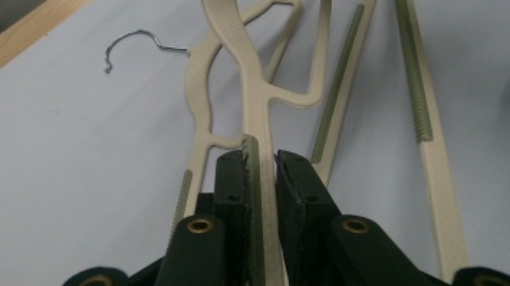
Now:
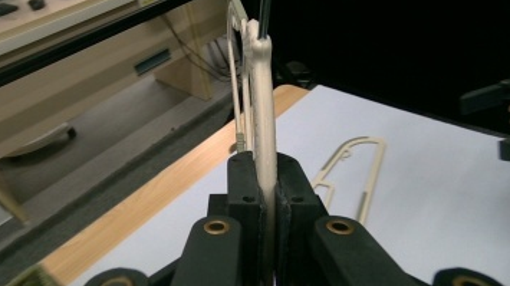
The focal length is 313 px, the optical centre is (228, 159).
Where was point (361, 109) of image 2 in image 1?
out of view
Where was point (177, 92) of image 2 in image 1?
out of view
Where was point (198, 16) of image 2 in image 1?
out of view
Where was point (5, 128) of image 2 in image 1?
out of view
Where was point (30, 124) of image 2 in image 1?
out of view
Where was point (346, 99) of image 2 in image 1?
out of view
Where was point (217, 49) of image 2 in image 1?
out of view
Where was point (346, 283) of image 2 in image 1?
on the gripper
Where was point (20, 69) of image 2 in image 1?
out of view
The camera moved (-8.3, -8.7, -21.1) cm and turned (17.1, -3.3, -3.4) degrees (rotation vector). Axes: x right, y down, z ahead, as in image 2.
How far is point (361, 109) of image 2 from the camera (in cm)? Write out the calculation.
In image 1: out of view, so can't triangulate
Depth ≈ 62.7 cm
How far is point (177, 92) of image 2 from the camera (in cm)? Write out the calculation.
In image 1: out of view, so can't triangulate
Depth ≈ 207.7 cm
